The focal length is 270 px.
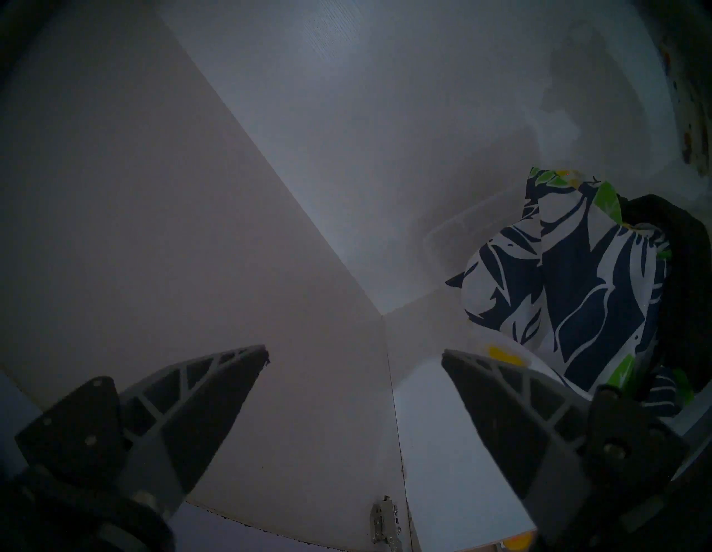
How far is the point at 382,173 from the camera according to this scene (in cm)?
52.3

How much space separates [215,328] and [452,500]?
0.381 metres

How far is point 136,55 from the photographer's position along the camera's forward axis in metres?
0.262

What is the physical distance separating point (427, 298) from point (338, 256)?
0.246 meters

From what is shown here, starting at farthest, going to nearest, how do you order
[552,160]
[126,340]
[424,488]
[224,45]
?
[552,160]
[224,45]
[424,488]
[126,340]

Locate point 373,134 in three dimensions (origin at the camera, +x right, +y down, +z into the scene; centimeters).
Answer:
(3.6, -25.9, 48.5)

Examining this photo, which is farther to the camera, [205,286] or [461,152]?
[461,152]

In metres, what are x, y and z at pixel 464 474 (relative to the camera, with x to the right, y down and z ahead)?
(0.156, 0.283, 0.343)

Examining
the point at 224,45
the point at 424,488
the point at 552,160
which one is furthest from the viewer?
the point at 552,160

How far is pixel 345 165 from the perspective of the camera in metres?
0.513

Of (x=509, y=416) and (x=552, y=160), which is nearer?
(x=509, y=416)

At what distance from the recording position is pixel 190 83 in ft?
1.199

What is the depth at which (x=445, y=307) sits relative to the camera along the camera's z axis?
24.10 inches

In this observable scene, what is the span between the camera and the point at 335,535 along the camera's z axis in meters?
0.212

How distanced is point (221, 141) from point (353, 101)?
0.780 feet

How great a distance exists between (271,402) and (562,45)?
74.6 cm

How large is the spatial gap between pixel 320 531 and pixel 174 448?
0.234 metres

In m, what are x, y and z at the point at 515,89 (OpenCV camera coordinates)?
(0.300, -0.345, 0.440)

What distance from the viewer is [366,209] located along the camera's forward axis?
560 millimetres

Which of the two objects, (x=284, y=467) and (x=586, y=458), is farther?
(x=284, y=467)

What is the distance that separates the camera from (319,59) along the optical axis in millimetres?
416

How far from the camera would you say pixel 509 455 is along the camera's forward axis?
6.9 cm

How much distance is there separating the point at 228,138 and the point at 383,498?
56.6 centimetres
